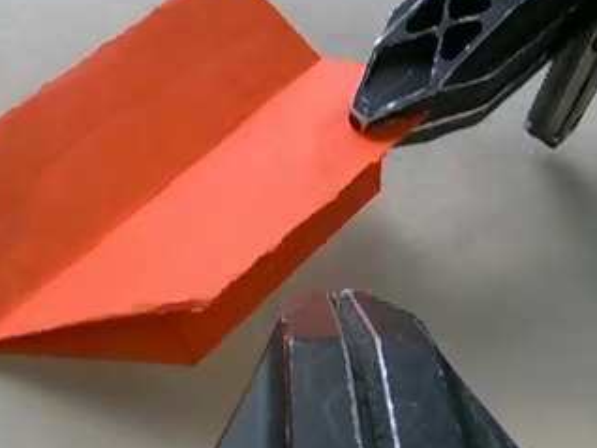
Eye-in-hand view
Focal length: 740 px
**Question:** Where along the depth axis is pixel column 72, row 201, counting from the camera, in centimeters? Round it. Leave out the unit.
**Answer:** 17

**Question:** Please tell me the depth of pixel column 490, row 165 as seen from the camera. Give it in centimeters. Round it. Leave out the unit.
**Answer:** 24

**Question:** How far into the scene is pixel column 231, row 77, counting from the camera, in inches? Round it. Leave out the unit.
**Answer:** 8

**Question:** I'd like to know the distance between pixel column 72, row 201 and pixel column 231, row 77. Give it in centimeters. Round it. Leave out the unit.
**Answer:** 6

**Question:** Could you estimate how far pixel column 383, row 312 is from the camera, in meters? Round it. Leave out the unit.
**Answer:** 0.08

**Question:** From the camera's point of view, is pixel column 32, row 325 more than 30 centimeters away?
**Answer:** nope

